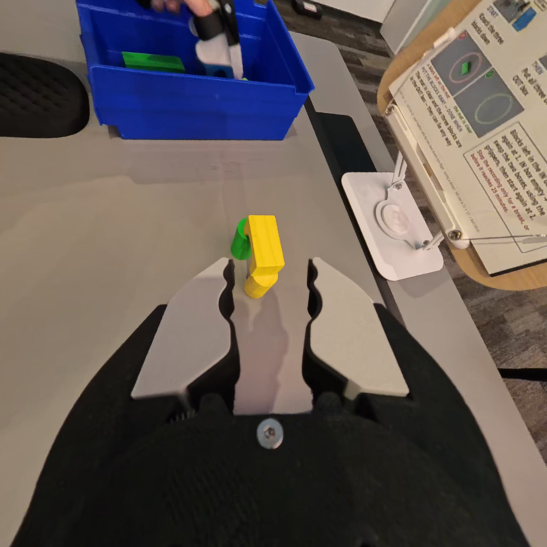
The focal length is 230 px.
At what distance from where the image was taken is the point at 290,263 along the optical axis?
0.347 m

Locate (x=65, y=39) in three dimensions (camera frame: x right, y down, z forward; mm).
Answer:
(-330, -371, 363)

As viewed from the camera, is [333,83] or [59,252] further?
[333,83]

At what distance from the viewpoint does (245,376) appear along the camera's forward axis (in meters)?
0.275

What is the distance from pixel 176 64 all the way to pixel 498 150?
48.5 cm

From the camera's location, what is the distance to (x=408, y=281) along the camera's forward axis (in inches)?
15.95

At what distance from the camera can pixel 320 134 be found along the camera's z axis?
0.469m

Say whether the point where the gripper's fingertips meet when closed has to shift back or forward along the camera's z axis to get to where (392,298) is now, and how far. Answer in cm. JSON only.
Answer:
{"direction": "forward", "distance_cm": 23.7}

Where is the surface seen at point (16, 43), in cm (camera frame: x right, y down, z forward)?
(-37.5, -33.6, 33.6)

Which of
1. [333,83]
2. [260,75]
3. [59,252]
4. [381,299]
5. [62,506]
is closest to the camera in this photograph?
[62,506]

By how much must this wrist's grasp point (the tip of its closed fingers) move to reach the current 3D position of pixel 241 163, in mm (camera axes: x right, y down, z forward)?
(-53, -177, 239)

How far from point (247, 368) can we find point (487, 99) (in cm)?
40.3

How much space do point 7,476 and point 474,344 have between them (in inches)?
24.16

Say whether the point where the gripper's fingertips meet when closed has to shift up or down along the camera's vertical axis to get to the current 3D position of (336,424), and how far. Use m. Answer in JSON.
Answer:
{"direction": "down", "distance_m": 0.041}

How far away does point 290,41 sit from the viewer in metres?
0.366

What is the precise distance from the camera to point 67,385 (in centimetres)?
22.6

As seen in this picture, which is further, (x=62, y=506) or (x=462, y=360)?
(x=462, y=360)

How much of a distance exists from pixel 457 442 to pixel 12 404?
1.088 ft

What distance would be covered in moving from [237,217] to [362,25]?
3559 mm

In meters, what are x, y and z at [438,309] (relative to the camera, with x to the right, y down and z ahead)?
(0.291, 0.064, 0.404)

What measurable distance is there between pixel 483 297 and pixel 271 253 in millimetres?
1920

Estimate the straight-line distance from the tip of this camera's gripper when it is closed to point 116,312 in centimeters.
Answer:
21.5

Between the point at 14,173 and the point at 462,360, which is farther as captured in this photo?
the point at 462,360

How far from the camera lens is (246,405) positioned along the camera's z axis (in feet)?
0.871

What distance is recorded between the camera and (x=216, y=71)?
1.138 feet

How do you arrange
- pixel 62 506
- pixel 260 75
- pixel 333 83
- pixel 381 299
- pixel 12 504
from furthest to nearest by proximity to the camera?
pixel 333 83 → pixel 260 75 → pixel 381 299 → pixel 12 504 → pixel 62 506

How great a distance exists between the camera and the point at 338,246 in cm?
38.5
